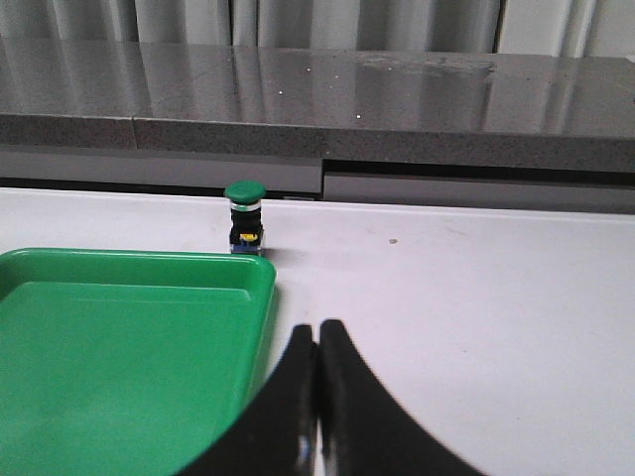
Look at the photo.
Check whether the point at (575, 448) lies at a greater depth than the point at (26, 255). Return JSON.
Answer: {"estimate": false}
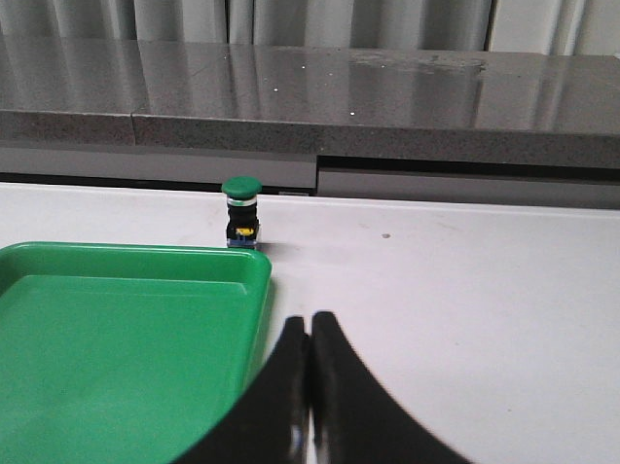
Check whether the point at (130, 438) lies at a greater depth than the point at (540, 16). Return JSON.
Answer: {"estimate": false}
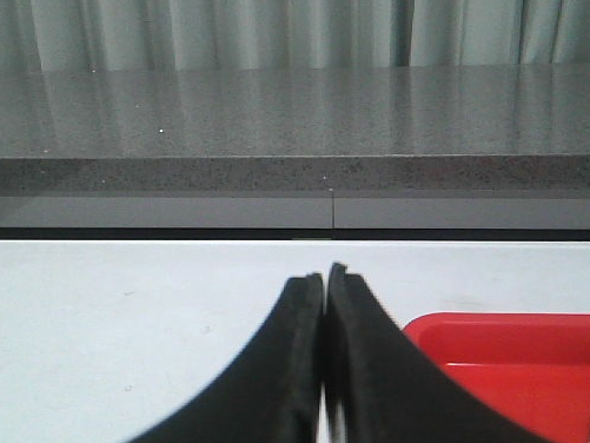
Check whether the point at (293, 352) lies at a greater depth than the point at (5, 75). Return JSON.
Answer: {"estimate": false}
